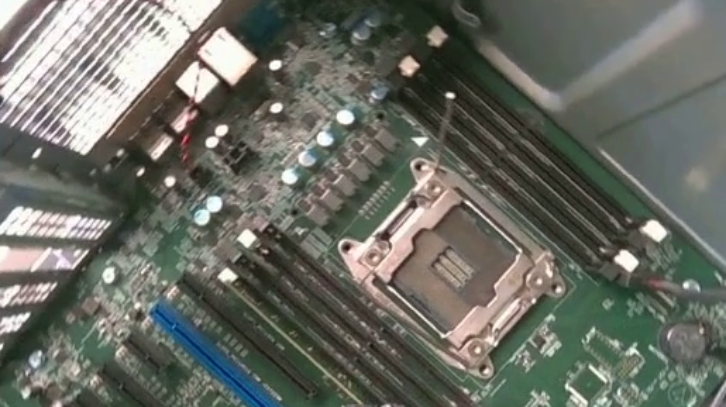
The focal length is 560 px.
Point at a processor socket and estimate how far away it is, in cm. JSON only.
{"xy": [448, 264], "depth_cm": 28.7}
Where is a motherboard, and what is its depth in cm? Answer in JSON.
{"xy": [377, 231], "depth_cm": 28.6}
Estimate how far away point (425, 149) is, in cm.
29.0
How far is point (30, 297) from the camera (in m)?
0.265
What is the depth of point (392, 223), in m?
0.286
